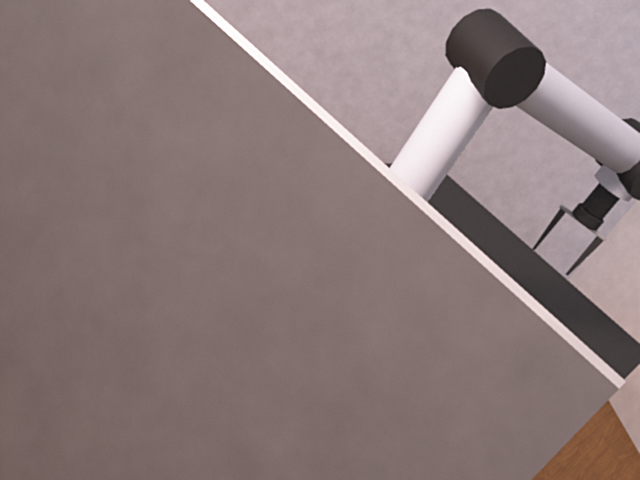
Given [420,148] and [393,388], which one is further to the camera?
[420,148]

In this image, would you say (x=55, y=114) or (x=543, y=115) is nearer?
(x=55, y=114)

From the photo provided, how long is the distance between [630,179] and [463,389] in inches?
46.07

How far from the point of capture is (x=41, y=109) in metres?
0.848

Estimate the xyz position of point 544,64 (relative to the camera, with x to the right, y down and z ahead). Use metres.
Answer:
(0.339, -0.265, 1.408)

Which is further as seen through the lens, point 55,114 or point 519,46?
point 519,46

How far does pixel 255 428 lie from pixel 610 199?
1.210 meters

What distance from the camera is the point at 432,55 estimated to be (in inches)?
162.40

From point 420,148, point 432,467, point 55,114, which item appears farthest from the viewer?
point 420,148

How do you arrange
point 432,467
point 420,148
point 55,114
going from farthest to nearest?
point 420,148 → point 55,114 → point 432,467

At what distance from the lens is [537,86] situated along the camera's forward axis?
1433 millimetres

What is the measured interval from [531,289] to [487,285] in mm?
1535

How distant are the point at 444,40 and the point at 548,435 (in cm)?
362.4

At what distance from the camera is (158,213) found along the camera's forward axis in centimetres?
79.0

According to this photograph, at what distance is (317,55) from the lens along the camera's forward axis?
404.7cm

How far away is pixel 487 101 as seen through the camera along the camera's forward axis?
140.9 cm

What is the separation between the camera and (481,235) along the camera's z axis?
2237 millimetres

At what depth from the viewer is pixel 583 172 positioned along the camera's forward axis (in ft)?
15.039

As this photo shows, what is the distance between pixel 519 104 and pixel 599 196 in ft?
1.272

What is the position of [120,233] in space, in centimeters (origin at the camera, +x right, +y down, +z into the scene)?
(-17.4, -0.6, 81.4)

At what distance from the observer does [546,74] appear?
1.468 m

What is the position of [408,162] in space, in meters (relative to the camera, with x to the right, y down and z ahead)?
(0.142, -0.124, 1.498)

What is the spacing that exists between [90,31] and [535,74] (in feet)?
2.640
